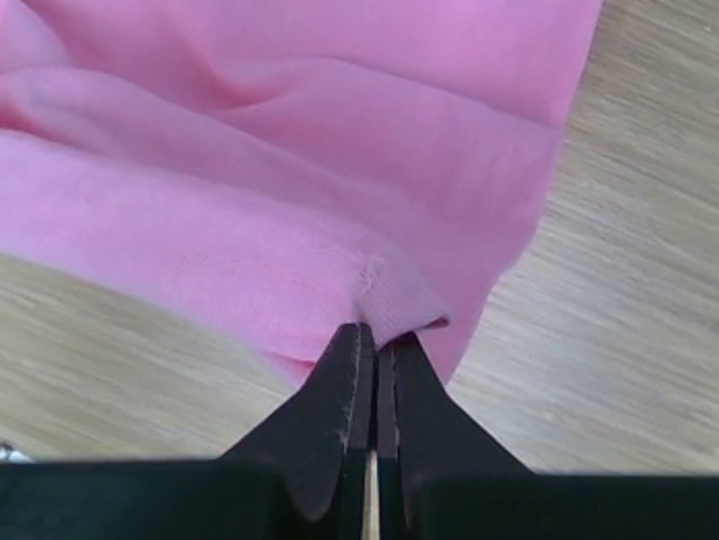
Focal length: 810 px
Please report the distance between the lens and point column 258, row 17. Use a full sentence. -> The estimated depth of point column 258, row 17 from the camera is 32.2 centimeters.
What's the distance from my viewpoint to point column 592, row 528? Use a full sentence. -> Measured from the camera, point column 592, row 528 is 3.3 centimeters away.
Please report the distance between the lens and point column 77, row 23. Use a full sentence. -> Relative to the camera, point column 77, row 23 sits at a depth of 32.7 centimeters.
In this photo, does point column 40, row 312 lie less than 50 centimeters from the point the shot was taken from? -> yes
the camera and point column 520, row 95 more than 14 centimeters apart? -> yes
